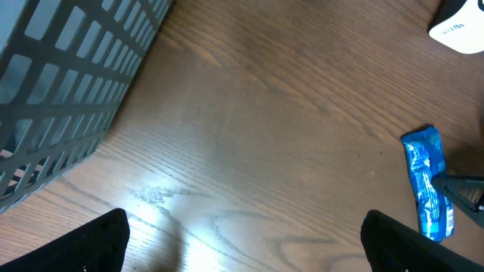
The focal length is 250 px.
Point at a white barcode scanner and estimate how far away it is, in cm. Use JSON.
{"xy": [457, 27], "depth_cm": 35.6}
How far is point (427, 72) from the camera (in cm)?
39.9
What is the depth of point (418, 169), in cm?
39.8
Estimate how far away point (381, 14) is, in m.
0.380
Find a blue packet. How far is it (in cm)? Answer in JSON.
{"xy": [422, 143], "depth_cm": 39.2}
